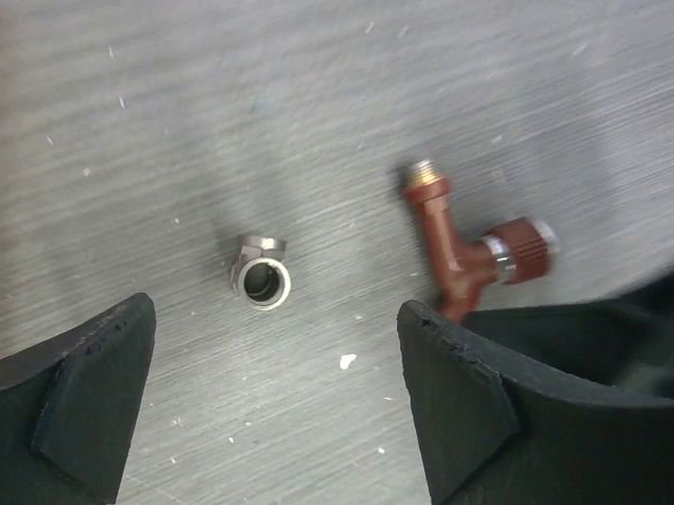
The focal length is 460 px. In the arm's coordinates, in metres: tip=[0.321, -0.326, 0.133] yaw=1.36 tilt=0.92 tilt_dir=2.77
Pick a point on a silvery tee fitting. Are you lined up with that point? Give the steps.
Silvery tee fitting: pixel (260, 278)
Where the gripper would land, going straight down: (243, 295)
Offset right in the picture ≈ 0.009 m
Offset up in the picture ≈ 0.008 m
Picture right, in the arm's axes = (cos(yaw), sin(yaw)) = (cos(1.36), sin(1.36)) = (0.209, 0.978)
Picture up, in the arm's axes = (-sin(yaw), cos(yaw)) = (-0.978, 0.209)
Move = offset right × picture right + offset up × picture up = 0.009 × (0.209, 0.978) + 0.008 × (-0.978, 0.209) = (-0.006, 0.010) m
Target = tip + move = (0.321, -0.326) + (-0.006, 0.010) = (0.315, -0.316) m
Distance to move = √((-0.006)² + 0.010²) = 0.012 m
Lined up (within 0.02 m)? 0.012 < 0.02, so yes
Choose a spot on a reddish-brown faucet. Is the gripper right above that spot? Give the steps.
Reddish-brown faucet: pixel (509, 258)
Where the gripper would land, going straight down: (243, 295)
Offset right in the picture ≈ 0.153 m
Offset up in the picture ≈ 0.018 m
Picture right, in the arm's axes = (cos(yaw), sin(yaw)) = (cos(1.36), sin(1.36)) = (0.209, 0.978)
Picture up, in the arm's axes = (-sin(yaw), cos(yaw)) = (-0.978, 0.209)
Move = offset right × picture right + offset up × picture up = 0.153 × (0.209, 0.978) + 0.018 × (-0.978, 0.209) = (0.014, 0.153) m
Target = tip + move = (0.321, -0.326) + (0.014, 0.153) = (0.335, -0.173) m
Distance to move = √(0.014² + 0.153²) = 0.154 m
Lined up (within 0.02 m)? 0.154 ≥ 0.02, so no
